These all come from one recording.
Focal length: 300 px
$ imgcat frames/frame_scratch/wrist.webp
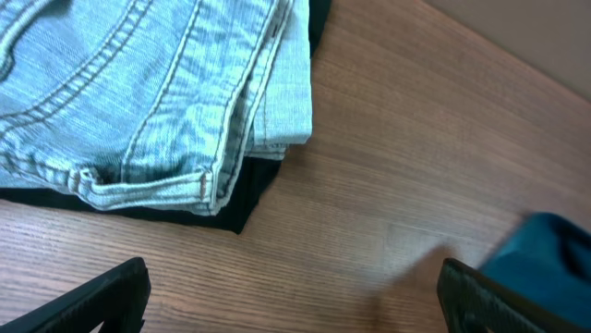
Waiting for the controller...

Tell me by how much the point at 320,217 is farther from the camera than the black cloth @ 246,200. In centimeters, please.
4.6 cm, approximately.
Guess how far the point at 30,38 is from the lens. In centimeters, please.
13.0 cm.
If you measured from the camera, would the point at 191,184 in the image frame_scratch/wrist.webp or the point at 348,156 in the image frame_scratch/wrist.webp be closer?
Pretty sure it's the point at 191,184 in the image frame_scratch/wrist.webp.
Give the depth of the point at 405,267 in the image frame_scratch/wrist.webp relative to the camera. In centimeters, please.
The depth is 26.5 cm.
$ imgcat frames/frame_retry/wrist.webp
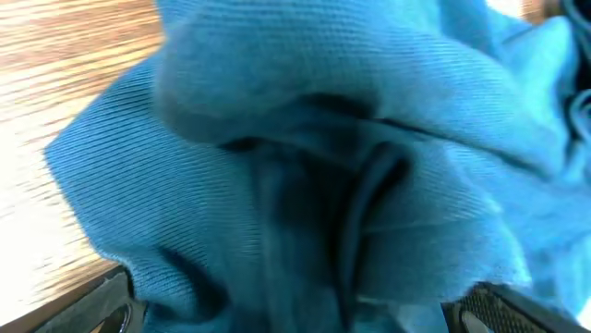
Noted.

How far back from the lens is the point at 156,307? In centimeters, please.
It's roughly 9.7 cm from the lens.
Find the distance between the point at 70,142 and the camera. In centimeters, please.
About 9.0 cm.
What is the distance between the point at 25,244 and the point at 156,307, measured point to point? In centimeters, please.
It's about 4.3 cm.
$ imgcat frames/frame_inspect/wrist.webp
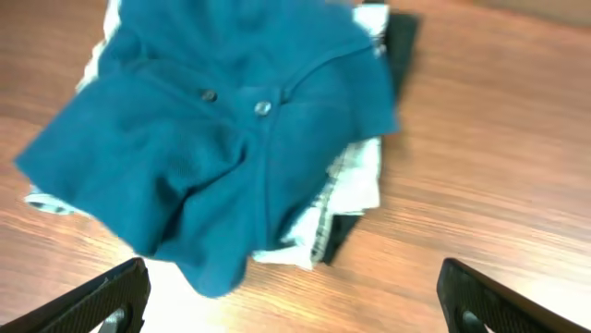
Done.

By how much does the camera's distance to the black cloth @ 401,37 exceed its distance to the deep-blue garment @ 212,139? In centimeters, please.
About 7.1 cm further away.
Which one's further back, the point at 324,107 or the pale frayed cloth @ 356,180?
The farther one is the pale frayed cloth @ 356,180.
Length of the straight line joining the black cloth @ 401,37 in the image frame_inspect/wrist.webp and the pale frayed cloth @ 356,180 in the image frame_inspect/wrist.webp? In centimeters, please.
The distance is about 14.6 cm.
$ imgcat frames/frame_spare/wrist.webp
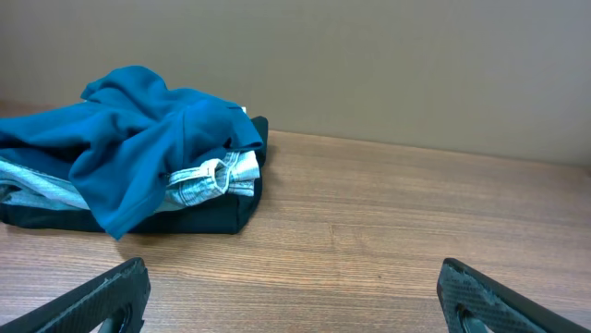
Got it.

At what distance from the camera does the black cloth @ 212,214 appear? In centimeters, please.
33.4 cm, roughly.
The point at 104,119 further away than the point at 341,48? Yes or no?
no
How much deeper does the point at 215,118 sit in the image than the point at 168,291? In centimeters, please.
Roughly 8.3 cm farther from the camera.
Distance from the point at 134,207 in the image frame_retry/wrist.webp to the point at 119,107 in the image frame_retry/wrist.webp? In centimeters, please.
About 3.1 cm, straight-line.
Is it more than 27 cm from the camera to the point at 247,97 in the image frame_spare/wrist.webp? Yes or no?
yes
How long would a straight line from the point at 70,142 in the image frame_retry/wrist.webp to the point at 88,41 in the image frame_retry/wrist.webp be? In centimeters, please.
Just about 3.8 cm.
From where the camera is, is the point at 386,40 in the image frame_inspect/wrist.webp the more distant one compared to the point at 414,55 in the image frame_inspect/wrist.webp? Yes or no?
no
